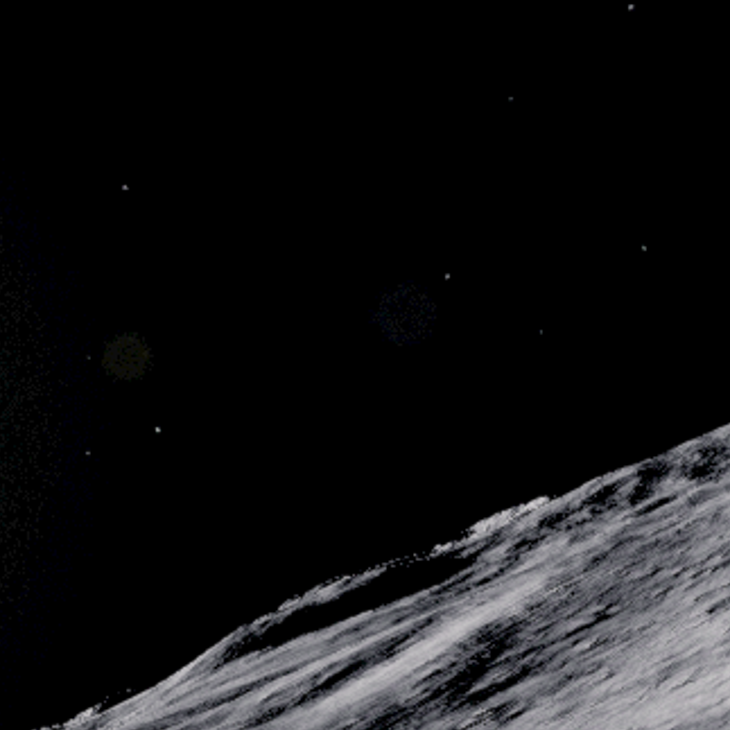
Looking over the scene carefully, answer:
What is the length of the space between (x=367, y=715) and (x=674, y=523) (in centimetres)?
3051

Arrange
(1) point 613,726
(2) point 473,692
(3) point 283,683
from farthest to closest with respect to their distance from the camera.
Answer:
(3) point 283,683, (2) point 473,692, (1) point 613,726

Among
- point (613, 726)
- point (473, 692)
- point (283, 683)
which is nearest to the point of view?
point (613, 726)

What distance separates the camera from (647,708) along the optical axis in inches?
788

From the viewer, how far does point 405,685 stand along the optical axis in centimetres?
3504

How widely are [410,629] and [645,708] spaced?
132 ft

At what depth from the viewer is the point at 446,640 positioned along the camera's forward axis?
145 feet

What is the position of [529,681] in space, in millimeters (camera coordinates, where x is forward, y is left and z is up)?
(27949, -5547, -11436)

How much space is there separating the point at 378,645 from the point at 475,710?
32.2 metres

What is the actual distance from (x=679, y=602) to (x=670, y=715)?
13.2m

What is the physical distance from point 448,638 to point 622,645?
59.4ft

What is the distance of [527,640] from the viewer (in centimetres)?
3418

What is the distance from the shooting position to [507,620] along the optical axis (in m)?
41.2

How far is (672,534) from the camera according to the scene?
4800 cm

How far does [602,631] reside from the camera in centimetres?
3103

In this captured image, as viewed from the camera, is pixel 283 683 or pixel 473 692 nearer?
pixel 473 692

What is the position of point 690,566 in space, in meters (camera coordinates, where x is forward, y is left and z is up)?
(36.10, -14.13, -9.09)

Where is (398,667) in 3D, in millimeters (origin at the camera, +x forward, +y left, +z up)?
(42079, -1364, -17011)

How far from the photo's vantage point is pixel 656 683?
22167 mm

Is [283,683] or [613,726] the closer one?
[613,726]

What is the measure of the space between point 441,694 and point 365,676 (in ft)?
57.3

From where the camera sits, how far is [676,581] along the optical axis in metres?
34.2
